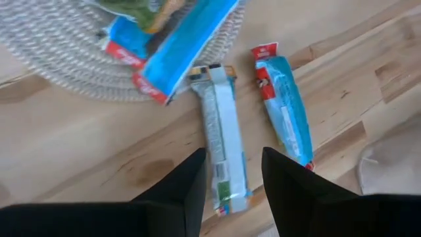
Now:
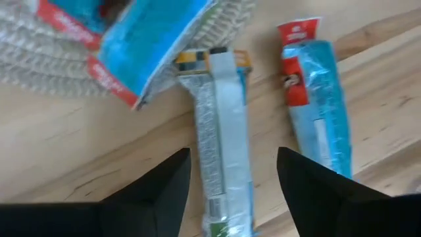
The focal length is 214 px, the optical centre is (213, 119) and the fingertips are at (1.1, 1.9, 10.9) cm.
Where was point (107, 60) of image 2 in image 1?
[148, 75]
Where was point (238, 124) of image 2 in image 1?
[231, 112]
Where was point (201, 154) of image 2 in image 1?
[209, 133]
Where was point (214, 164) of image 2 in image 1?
[217, 139]
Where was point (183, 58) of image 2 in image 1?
[192, 72]
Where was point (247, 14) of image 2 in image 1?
[230, 43]
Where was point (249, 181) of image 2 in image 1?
[242, 151]
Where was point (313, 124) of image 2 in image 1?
[280, 110]
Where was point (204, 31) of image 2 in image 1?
[204, 54]
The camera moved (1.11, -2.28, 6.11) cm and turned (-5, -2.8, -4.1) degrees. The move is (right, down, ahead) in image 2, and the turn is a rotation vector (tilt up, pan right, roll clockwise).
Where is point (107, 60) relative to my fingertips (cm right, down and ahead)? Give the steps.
Match in image 1: (148, 75)
Lens distortion: small
With the camera's turn undone = (148, 75) rotated by (5, 2.8, 4.1) degrees = (162, 52)
Parallax in x = 162 - 107 = 55 px
Pixels from centre = 162 - 213 = -51 px
Depth = (focal length · move right - pixels from centre · move ahead) / parallax = (214 · 1.11 - (-51) · 6.11) / 55 = (237.54 - (-311.61)) / 55 = 549.15 / 55 = 10.0 cm
Right of the camera = (x - centre x) · depth / focal length = (107 - 213) · 10.0 / 214 = -5.0 cm
Down from the camera = (y - centre y) · depth / focal length = (60 - 119) · 10.0 / 214 = -2.8 cm
From the fingertips = (right, down, depth) - fingertips = (-5.0, -2.8, 10.0) - (1.1, 1.9, 10.9) = (-6.1, -4.7, -0.9) cm
Between the fingers? no
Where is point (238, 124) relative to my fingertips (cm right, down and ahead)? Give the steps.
Match in image 1: (231, 112)
Lens distortion: small
With the camera's turn undone = (231, 112) rotated by (5, 2.8, 4.1) degrees = (243, 95)
Parallax in y = 95 - 124 = -29 px
Pixels from centre = 95 - 119 = -24 px
Depth = (focal length · move down - pixels from centre · move ahead) / parallax = (214 · (-2.28) - (-24) · 6.11) / (-29) = (-487.92 - (-146.64)) / (-29) = -341.28 / (-29) = 11.8 cm
Right of the camera = (x - centre x) · depth / focal length = (238 - 213) · 11.8 / 214 = 1.4 cm
Down from the camera = (y - centre y) · depth / focal length = (124 - 119) · 11.8 / 214 = 0.3 cm
From the fingertips = (right, down, depth) - fingertips = (1.4, 0.3, 11.8) - (1.1, 1.9, 10.9) = (0.3, -1.6, 0.9) cm
Between the fingers? maybe
